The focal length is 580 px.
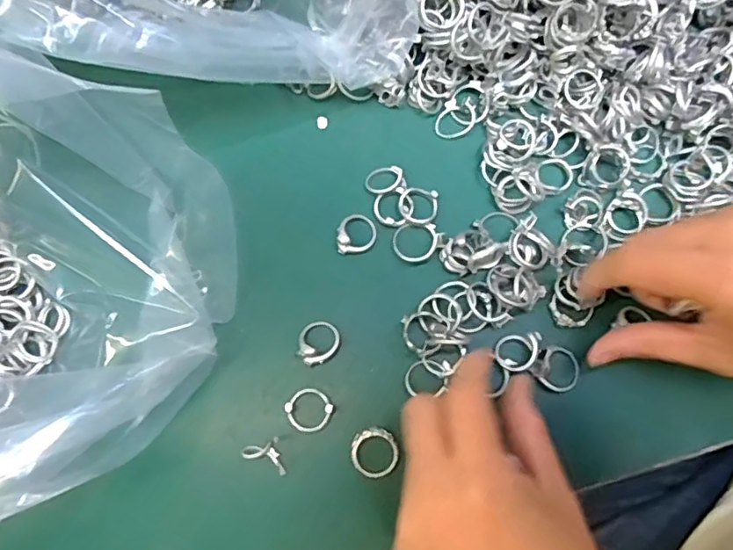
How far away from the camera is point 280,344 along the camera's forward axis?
0.291 m

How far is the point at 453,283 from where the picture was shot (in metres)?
0.293

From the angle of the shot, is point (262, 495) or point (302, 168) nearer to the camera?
point (262, 495)

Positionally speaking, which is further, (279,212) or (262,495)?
(279,212)

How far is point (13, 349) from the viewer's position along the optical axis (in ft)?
0.928

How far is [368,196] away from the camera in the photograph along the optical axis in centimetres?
30.7

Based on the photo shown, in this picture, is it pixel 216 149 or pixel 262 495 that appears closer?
pixel 262 495

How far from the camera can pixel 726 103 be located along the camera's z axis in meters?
0.298

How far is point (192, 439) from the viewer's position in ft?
0.895

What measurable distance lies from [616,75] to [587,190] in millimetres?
63

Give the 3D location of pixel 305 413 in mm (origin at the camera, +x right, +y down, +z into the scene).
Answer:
(-30, 67, 281)

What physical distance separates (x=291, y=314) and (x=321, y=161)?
0.085 m

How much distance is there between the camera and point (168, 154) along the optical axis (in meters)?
0.297

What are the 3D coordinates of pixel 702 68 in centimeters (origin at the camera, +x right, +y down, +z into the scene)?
(17.5, -10.8, 30.1)

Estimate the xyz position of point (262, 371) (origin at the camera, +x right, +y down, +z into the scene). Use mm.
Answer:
(-52, 48, 287)

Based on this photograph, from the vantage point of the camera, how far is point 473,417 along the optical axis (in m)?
0.220

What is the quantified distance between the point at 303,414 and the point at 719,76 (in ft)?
0.934

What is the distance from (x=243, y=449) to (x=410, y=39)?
0.227 m

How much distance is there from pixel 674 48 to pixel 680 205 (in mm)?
79

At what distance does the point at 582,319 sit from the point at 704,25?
18.3cm

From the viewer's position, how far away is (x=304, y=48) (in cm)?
28.1
